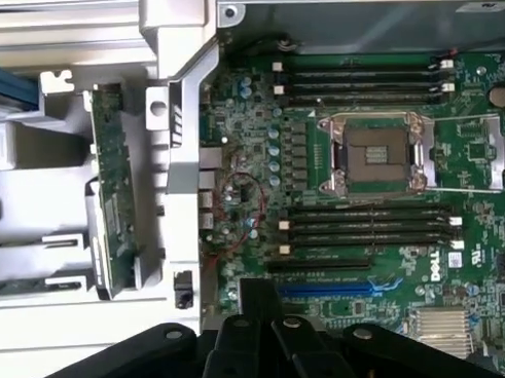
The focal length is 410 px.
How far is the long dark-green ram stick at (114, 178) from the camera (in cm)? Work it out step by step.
True span ≈ 15.9 cm
Edge pixels: (105, 86), (125, 287)
Span in pixels = sqrt((125 - 105)^2 + (287 - 86)^2) = 202 px
Distance = focal length * true span / span in pixels = 410 * 15.9 / 202 = 32.3 cm
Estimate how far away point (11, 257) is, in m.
0.365
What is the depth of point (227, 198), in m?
0.353
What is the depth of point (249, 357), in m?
0.089
